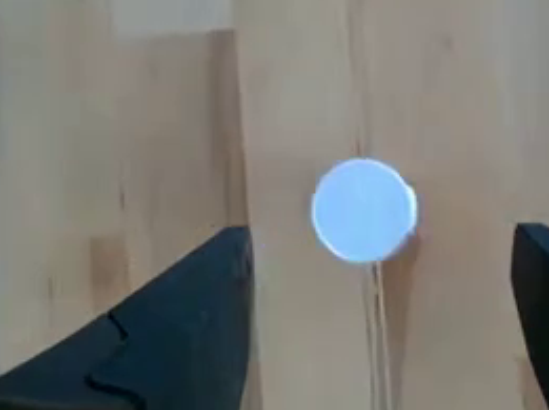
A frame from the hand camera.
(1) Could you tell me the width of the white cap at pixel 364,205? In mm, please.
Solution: Around 26 mm
